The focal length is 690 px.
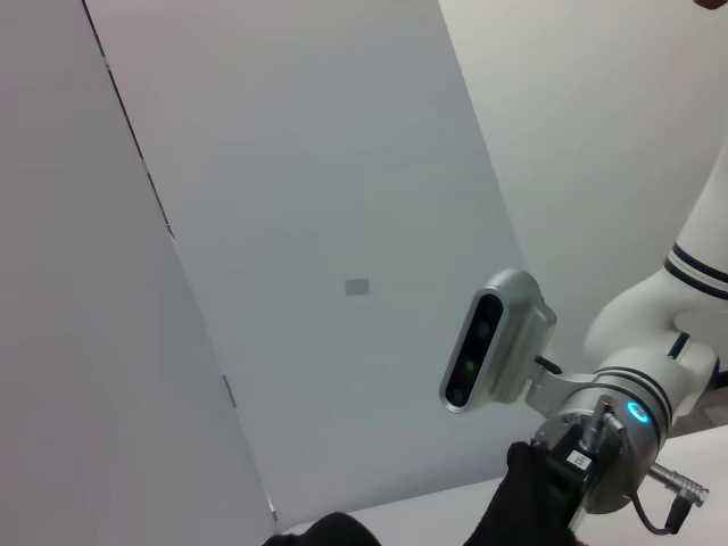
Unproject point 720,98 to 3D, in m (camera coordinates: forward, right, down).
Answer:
(1.577, 0.820, -0.402)

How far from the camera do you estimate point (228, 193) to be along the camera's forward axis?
0.85 metres

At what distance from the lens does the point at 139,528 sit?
0.63 metres

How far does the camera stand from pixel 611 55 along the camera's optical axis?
1575 millimetres

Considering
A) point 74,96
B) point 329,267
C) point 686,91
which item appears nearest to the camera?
point 74,96

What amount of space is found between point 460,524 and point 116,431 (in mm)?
362

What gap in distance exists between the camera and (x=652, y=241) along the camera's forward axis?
1636mm

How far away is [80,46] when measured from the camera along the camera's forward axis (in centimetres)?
79.5

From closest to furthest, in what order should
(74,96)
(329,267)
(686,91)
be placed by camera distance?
(74,96)
(329,267)
(686,91)

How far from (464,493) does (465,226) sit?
312mm

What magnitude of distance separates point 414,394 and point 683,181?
1075mm

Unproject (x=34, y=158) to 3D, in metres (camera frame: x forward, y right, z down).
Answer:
(0.649, -0.298, -0.109)

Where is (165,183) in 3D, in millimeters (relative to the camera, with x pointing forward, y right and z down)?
(857, -235, -114)

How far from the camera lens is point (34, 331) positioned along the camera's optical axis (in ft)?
1.90

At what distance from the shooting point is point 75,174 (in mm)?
702

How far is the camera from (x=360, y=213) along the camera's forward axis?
33.17 inches

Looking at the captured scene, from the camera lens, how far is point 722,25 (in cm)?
154.9

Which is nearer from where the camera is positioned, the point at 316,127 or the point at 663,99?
the point at 316,127

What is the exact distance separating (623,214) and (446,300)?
95.4cm

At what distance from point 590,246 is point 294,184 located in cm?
101.9

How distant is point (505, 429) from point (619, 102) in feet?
3.38

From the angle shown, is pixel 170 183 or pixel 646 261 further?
pixel 646 261

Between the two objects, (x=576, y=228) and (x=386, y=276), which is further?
(x=576, y=228)
